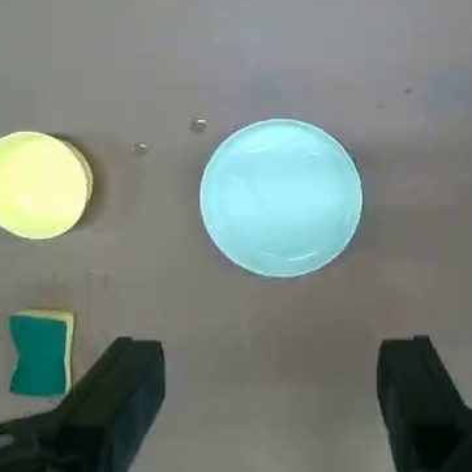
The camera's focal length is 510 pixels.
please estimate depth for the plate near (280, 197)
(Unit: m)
0.591

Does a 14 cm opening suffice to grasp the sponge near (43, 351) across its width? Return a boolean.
True

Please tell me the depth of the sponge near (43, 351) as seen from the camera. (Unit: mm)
616

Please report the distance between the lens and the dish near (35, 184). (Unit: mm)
583

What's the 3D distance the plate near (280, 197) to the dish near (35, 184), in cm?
28.5

